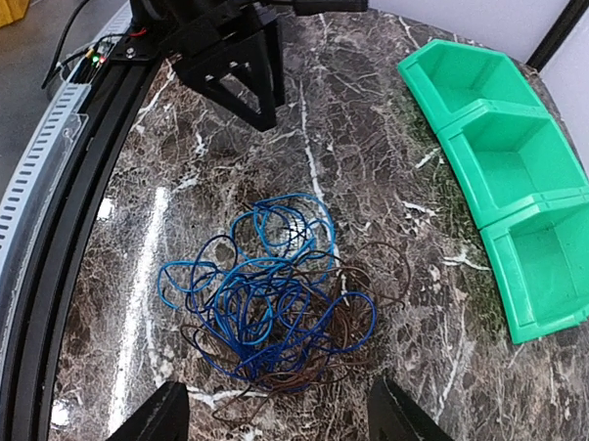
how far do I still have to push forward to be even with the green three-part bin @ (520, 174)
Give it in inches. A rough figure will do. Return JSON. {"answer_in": 12}
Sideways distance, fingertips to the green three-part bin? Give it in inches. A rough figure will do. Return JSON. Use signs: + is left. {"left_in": -13}
